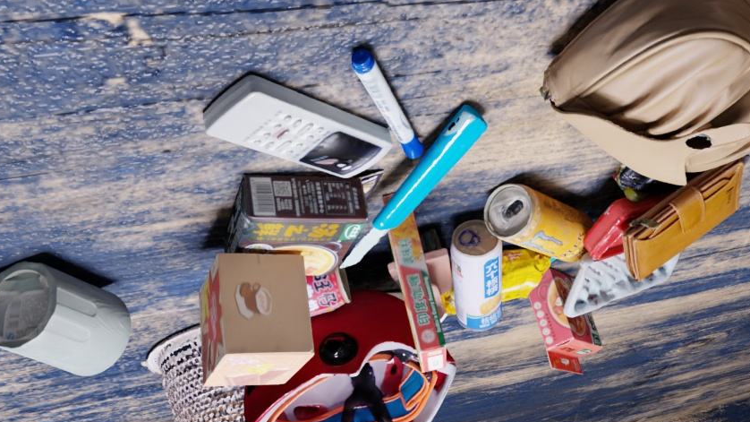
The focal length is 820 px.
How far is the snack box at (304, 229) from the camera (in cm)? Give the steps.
Edges: (229, 222), (367, 222)
Physical span ≈ 12.3 cm
Span in pixels = 367 − 229 = 138 px
Depth = focal length × physical span ÷ span in pixels = 820 × 12.3 ÷ 138 = 73.1 cm
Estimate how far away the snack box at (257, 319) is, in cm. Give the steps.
Edges: (257, 253), (257, 385)
Physical span ≈ 11.6 cm
Span in pixels = 385 − 253 = 132 px
Depth = focal length × physical span ÷ span in pixels = 820 × 11.6 ÷ 132 = 72.1 cm
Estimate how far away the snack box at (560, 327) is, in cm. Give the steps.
Edges: (548, 269), (582, 373)
Physical span ≈ 14.7 cm
Span in pixels = √((582 − 548)² + (373 − 269)²) = 109 px
Depth = focal length × physical span ÷ span in pixels = 820 × 14.7 ÷ 109 = 110.6 cm
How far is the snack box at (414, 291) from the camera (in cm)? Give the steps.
Edges: (399, 225), (439, 369)
Physical span ≈ 14.1 cm
Span in pixels = √((439 − 399)² + (369 − 225)²) = 149 px
Depth = focal length × physical span ÷ span in pixels = 820 × 14.1 ÷ 149 = 77.6 cm
